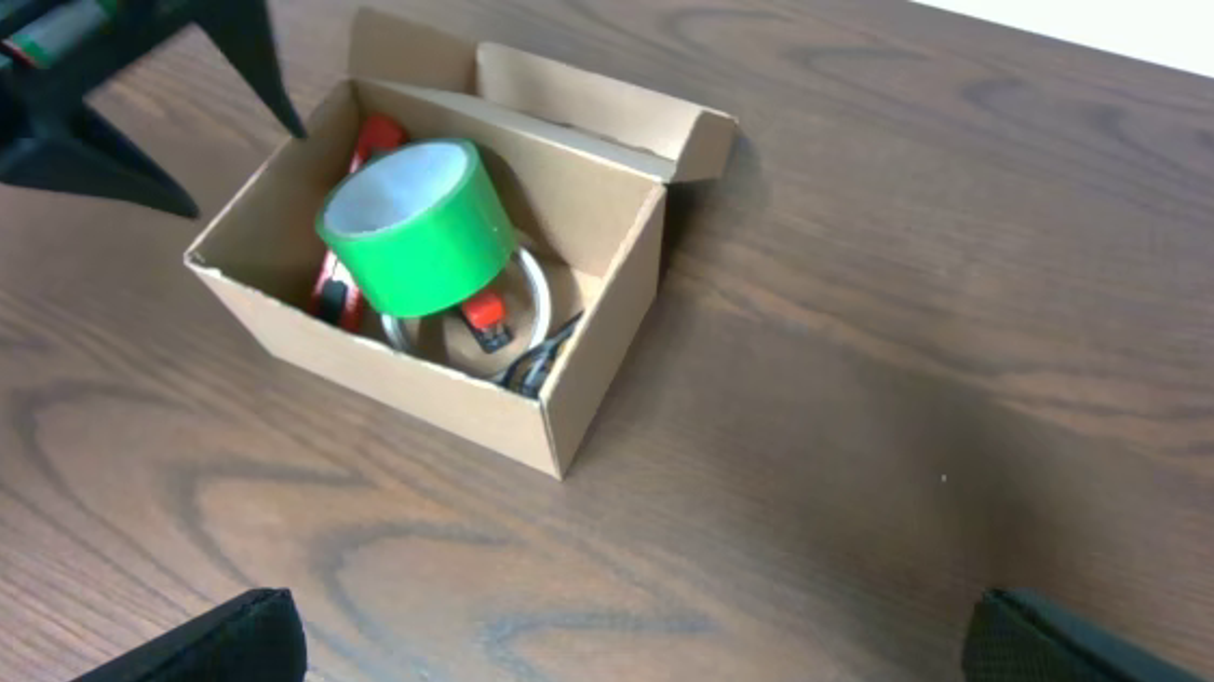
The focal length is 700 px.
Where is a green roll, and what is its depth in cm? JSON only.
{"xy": [415, 229], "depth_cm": 32.3}
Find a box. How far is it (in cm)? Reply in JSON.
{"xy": [560, 147], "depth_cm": 36.0}
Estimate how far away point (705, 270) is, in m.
0.45
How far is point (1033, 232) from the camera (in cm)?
46.5
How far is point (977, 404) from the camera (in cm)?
40.7
